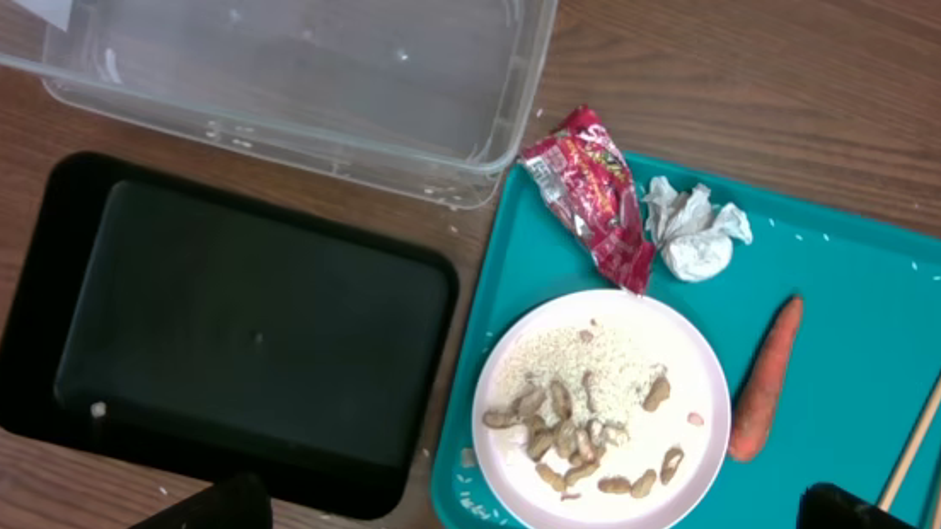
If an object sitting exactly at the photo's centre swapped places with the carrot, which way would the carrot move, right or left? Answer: Left
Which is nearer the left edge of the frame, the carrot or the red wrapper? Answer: The red wrapper
